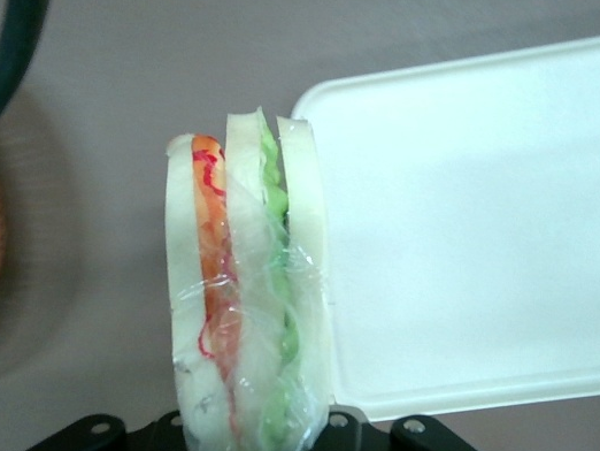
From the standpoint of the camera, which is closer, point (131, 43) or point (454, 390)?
point (131, 43)

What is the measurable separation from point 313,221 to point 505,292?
27.6 cm

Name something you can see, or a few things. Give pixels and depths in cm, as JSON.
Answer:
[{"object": "sandwich", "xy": [245, 306], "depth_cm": 10.6}]

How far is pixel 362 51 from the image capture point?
314 mm

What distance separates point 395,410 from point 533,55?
0.284 metres

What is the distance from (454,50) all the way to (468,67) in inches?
0.60

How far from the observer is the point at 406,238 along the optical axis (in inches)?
13.14

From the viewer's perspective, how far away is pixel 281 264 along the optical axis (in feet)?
0.364

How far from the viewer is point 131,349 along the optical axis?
0.363 meters

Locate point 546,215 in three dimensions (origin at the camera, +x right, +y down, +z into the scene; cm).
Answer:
(18.2, -0.7, 32.7)

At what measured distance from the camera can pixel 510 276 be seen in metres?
0.336

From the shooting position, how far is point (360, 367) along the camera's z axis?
1.153 ft

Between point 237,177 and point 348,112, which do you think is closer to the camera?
point 237,177

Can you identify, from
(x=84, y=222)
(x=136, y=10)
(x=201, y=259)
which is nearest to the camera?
(x=201, y=259)

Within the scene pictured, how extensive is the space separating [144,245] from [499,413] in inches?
12.43

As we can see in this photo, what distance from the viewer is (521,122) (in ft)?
1.038

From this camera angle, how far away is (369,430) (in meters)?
0.108

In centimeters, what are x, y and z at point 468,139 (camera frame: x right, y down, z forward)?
(12.1, -6.1, 32.0)
